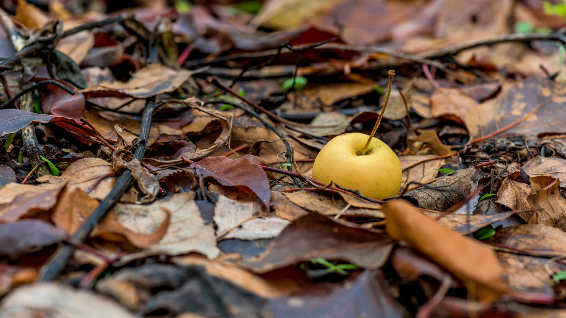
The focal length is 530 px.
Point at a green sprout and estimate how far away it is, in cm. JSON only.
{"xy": [335, 266], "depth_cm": 16.0}
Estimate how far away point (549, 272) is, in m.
0.163
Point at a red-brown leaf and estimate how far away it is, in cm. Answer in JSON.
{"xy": [236, 175], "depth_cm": 19.2}
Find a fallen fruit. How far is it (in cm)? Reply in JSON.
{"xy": [358, 166], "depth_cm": 19.0}
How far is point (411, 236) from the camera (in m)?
0.150
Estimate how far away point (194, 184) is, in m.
0.190
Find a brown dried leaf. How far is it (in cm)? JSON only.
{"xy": [322, 245], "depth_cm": 15.7}
